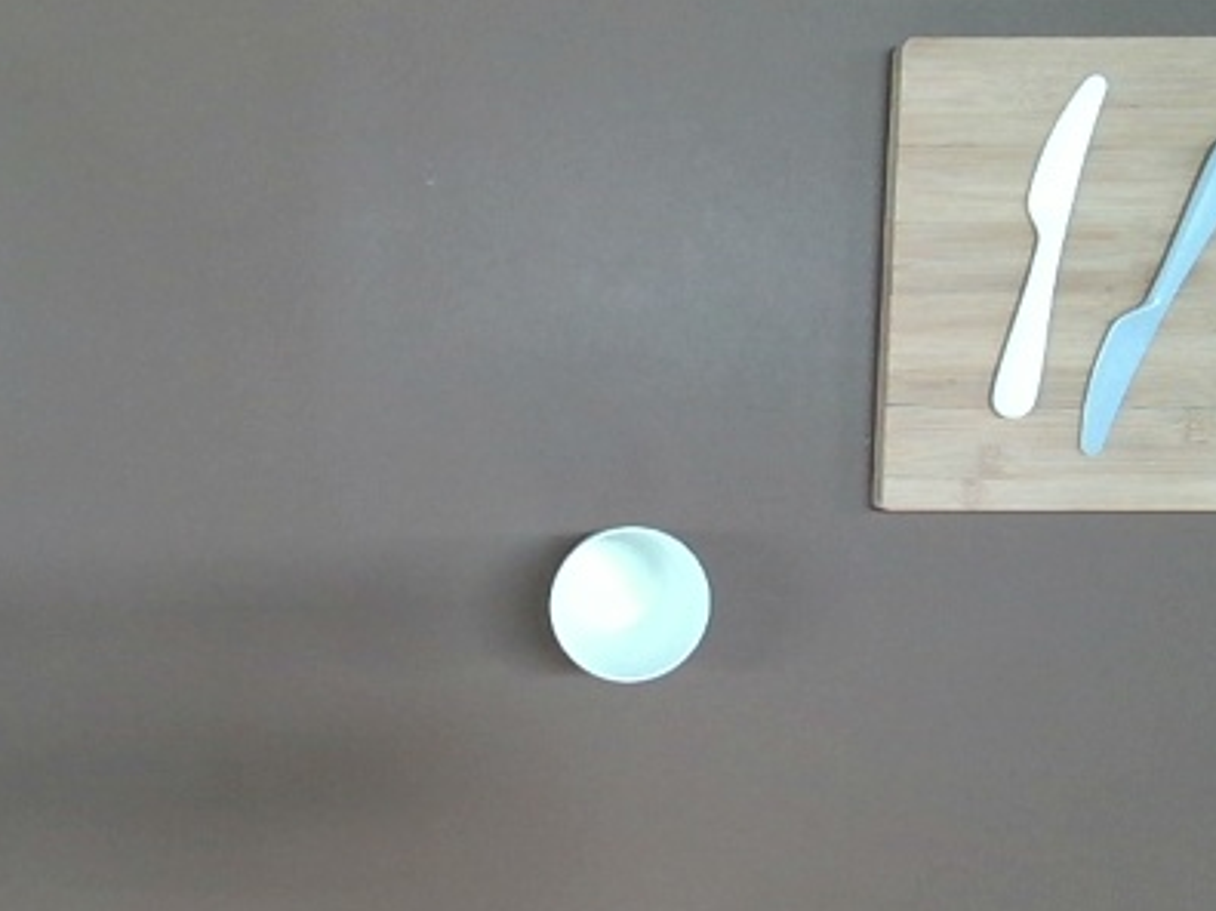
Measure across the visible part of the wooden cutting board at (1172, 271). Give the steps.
Real size ~ 24.0 cm
Edges: (1172, 38), (1172, 509)
Size in pixels = 509 - 38 = 471 px
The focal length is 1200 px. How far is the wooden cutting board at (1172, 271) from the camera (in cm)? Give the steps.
Depth = focal length * real size / size in pixels = 1200 * 24.0 / 471 = 61.1 cm
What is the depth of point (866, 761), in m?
0.67
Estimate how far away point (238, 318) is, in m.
0.63
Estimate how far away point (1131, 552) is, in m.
0.65
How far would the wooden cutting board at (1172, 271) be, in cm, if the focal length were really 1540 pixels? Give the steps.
Depth = focal length * real size / size in pixels = 1540 * 24.0 / 471 = 78.5 cm
